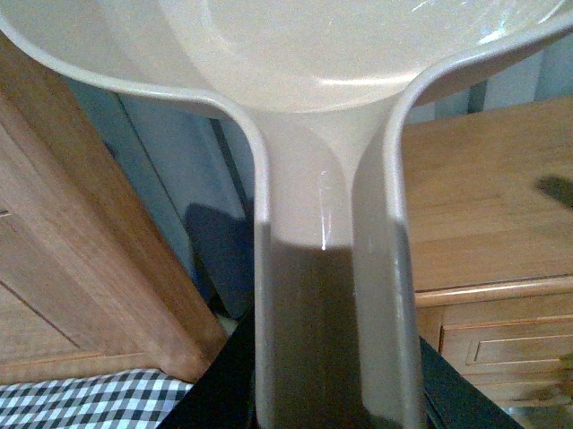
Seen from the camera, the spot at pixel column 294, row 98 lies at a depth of 153 mm.
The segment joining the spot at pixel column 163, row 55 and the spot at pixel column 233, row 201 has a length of 680 mm.
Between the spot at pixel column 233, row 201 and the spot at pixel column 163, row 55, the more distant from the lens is the spot at pixel column 233, row 201.
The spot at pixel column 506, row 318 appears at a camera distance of 438 mm.
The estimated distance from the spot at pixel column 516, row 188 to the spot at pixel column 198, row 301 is 454 mm.
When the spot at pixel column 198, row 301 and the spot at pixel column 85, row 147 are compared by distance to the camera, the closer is the spot at pixel column 85, row 147.
